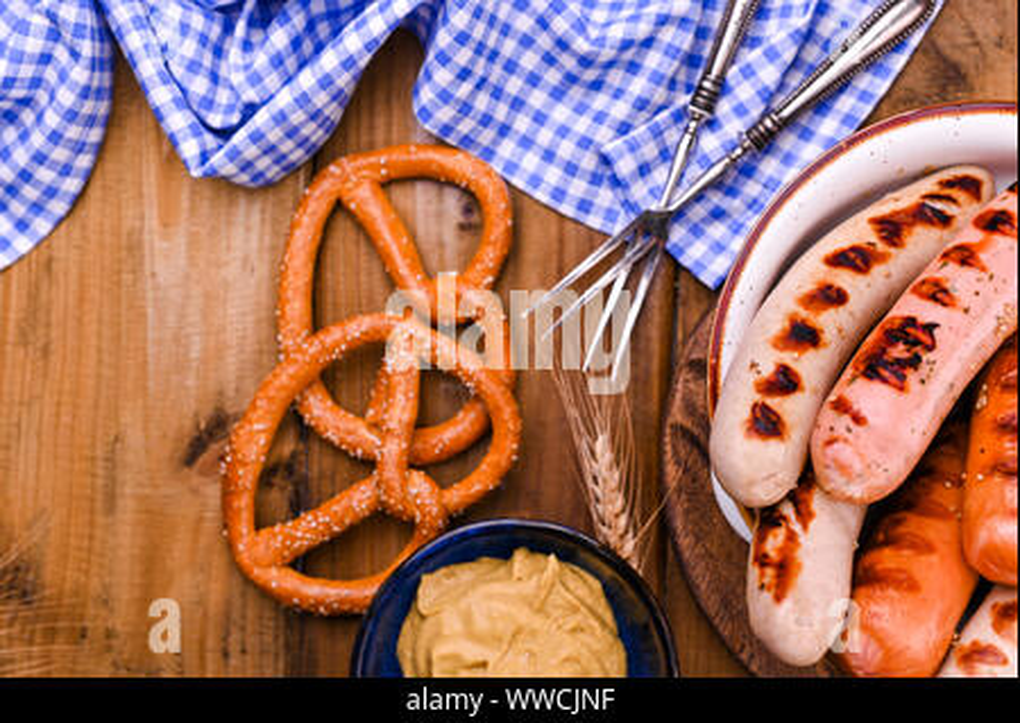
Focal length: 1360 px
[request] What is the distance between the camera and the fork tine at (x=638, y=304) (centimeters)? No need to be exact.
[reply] About 47 centimeters from the camera.
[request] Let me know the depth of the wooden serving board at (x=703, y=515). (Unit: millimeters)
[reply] I'd say 453 millimeters.
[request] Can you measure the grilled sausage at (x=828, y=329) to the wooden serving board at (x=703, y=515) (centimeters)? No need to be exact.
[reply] Looks like 10 centimeters.
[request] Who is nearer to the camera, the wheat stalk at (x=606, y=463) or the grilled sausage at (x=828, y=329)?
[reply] The nearer one is the grilled sausage.
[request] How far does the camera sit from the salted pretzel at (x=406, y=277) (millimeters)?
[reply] It's about 467 millimeters away.
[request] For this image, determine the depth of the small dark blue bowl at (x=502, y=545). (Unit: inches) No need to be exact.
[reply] About 17 inches.
